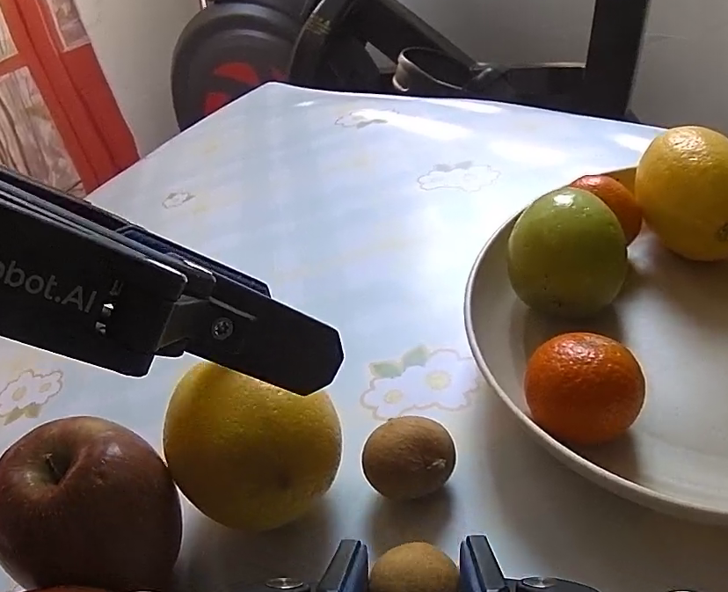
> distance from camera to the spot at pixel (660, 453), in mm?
189
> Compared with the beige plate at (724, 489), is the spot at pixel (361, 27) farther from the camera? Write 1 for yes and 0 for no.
1
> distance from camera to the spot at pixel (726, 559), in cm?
15.8
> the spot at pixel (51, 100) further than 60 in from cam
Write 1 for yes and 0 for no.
0
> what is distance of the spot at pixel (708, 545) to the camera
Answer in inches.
6.4
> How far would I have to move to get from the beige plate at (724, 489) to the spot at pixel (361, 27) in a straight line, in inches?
33.2
